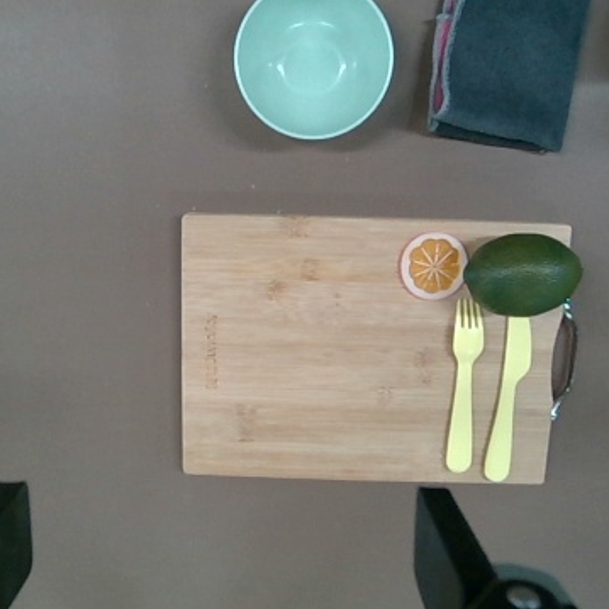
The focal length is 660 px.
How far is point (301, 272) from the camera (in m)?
0.562
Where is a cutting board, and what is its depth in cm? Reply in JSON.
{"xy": [370, 348], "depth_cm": 57.3}
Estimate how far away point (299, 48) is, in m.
0.532
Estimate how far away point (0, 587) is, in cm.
13.4
